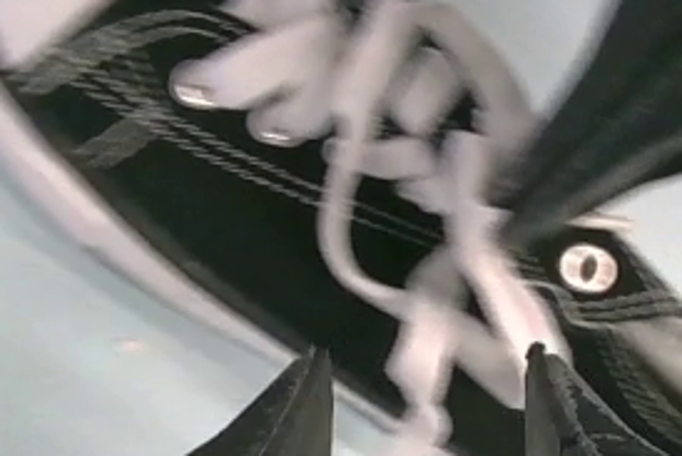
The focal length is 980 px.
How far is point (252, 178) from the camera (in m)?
0.194
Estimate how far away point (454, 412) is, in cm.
21.6
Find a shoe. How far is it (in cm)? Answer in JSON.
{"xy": [165, 23], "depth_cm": 18.0}
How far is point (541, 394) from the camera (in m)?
0.134
